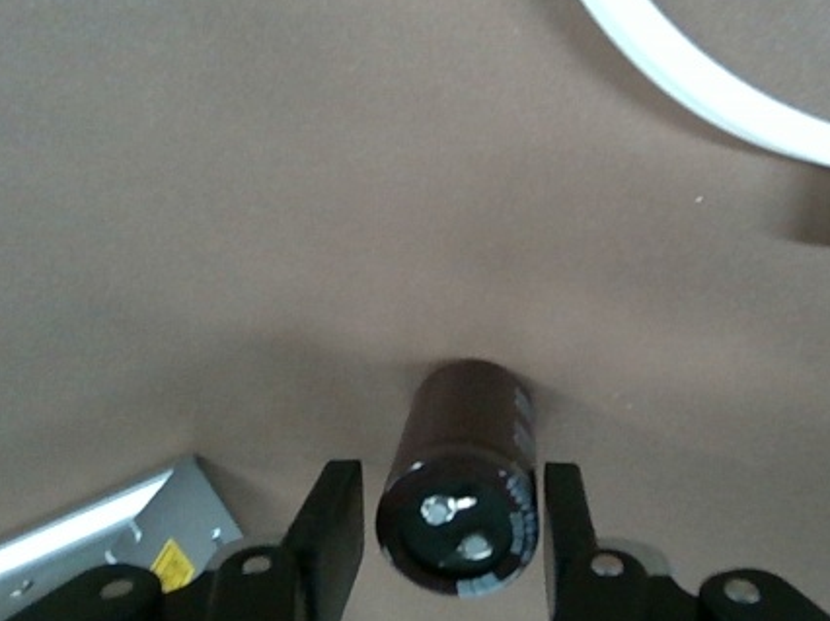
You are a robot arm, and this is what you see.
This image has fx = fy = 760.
The capacitor is approximately 2.7 cm in width.
The camera's distance to the silver box comes out to 17.6 cm.
